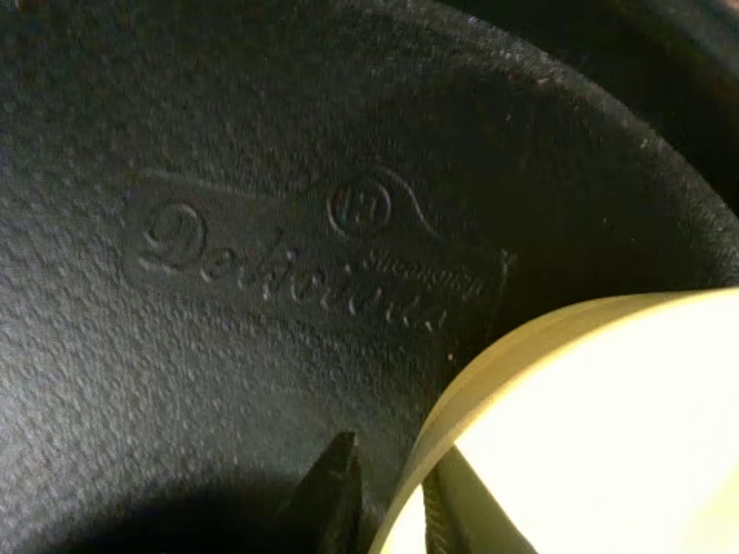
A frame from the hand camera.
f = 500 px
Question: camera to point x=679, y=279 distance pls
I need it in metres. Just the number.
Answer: 0.116

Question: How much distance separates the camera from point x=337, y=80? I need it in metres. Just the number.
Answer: 0.111

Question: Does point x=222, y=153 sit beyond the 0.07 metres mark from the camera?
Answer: Yes

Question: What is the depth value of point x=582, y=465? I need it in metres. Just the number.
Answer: 0.116

